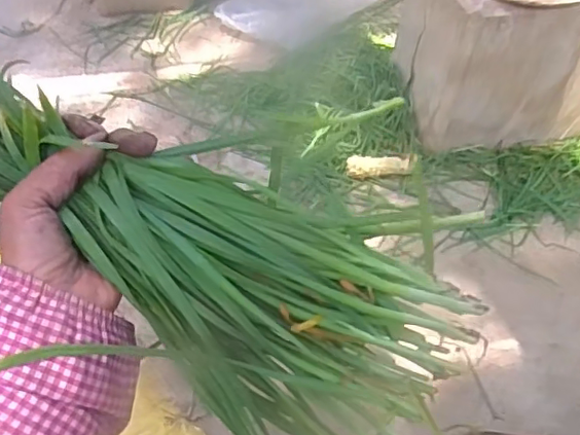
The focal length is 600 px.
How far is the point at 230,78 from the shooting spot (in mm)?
1400

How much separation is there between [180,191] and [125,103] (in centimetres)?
111.0

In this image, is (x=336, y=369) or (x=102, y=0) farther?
(x=102, y=0)

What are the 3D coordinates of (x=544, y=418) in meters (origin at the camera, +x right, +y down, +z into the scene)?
(0.342, 0.273, 0.828)

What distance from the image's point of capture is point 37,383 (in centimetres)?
27.1

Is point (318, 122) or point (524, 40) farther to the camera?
point (318, 122)

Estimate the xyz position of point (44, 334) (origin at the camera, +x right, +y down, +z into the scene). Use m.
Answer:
(-0.119, 0.057, 0.276)

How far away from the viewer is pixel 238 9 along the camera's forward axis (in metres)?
1.55

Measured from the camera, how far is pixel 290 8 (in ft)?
5.13

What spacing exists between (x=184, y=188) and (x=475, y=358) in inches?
27.35

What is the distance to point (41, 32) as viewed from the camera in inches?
59.24

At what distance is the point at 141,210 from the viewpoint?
30.3cm

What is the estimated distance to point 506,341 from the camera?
90.9cm

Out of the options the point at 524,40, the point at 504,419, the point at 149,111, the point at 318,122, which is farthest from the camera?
the point at 149,111

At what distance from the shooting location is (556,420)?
0.83 m

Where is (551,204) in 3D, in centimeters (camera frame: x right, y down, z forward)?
(47.0, -2.2, 112.8)

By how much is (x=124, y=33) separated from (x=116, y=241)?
1368 millimetres

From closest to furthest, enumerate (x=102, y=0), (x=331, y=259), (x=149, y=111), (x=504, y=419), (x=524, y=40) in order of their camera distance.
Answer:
(x=331, y=259) → (x=504, y=419) → (x=524, y=40) → (x=149, y=111) → (x=102, y=0)

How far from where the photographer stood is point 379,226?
327mm

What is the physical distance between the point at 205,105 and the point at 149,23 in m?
0.39

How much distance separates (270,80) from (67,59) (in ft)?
1.65

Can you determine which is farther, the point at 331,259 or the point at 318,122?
the point at 318,122

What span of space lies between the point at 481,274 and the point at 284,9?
35.47 inches
